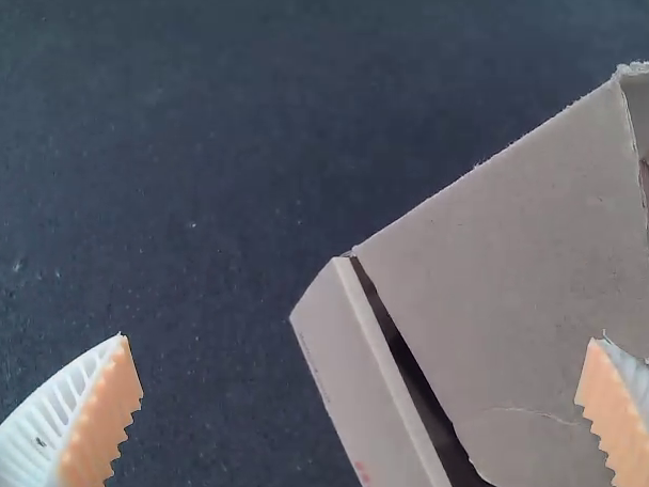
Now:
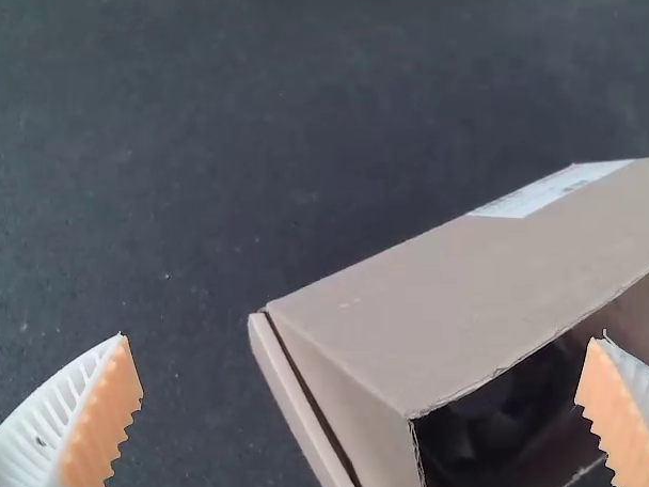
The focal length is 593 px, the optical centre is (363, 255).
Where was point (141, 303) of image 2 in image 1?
[161, 255]
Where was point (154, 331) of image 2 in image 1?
[174, 287]
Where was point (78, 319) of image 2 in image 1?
[84, 267]
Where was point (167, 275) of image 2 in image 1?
[193, 224]
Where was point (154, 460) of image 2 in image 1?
[163, 437]
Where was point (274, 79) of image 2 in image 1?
[319, 42]
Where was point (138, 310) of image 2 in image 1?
[157, 262]
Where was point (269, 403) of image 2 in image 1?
[301, 378]
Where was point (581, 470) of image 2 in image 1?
hidden
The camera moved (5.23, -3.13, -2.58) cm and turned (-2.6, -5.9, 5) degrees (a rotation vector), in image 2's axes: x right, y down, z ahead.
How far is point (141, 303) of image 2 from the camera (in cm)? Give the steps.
Same point in image 1: (161, 255)
Lens distortion: too large to triangulate
Depth ≈ 30.0 cm
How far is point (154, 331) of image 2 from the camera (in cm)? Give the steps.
Same point in image 1: (174, 287)
Lens distortion: too large to triangulate
Depth ≈ 29.7 cm
